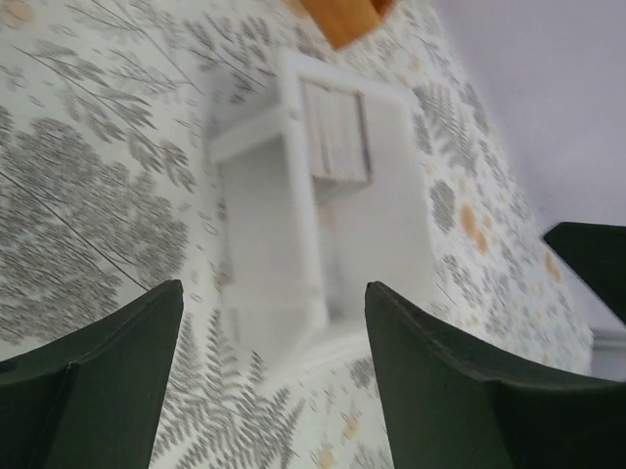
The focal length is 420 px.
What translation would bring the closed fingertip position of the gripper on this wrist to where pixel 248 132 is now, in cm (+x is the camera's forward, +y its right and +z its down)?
(8.2, -2.2, -7.7)

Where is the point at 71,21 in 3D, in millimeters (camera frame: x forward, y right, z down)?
(211, -127, -113)

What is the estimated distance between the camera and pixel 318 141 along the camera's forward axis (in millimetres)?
225

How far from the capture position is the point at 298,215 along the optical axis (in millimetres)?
207

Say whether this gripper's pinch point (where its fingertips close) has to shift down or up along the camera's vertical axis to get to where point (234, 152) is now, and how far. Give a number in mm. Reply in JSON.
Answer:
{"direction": "up", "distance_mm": 68}

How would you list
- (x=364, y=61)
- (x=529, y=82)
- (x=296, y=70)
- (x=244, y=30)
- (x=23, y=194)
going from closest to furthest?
1. (x=23, y=194)
2. (x=296, y=70)
3. (x=244, y=30)
4. (x=364, y=61)
5. (x=529, y=82)

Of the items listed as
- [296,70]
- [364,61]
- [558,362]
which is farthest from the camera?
[558,362]

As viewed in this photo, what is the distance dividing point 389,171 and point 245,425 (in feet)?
0.612

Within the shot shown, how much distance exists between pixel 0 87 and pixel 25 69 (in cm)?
1.6

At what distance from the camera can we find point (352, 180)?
244 millimetres

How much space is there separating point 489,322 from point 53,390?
0.536 meters

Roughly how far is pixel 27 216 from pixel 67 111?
58 millimetres

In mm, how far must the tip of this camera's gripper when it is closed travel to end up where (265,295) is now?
87

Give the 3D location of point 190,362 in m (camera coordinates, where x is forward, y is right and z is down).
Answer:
(0.235, -0.071, 0.074)

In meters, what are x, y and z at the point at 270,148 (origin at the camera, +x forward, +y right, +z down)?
(0.224, -0.023, -0.046)

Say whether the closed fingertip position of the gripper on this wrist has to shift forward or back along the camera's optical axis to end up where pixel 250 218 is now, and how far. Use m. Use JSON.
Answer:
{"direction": "forward", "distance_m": 0.096}

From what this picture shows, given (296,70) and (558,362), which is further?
(558,362)

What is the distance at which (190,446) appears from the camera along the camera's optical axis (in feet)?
0.751

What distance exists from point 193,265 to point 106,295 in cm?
5.3

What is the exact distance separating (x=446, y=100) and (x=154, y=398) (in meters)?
0.499

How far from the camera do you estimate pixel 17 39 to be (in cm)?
19.1

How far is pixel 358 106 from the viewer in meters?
0.255

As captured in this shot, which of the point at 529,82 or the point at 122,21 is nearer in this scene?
the point at 122,21

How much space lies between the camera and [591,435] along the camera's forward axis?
0.165ft

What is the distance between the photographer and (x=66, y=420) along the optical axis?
0.219ft

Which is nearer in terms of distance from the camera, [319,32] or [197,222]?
[197,222]

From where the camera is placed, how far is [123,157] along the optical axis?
223 millimetres
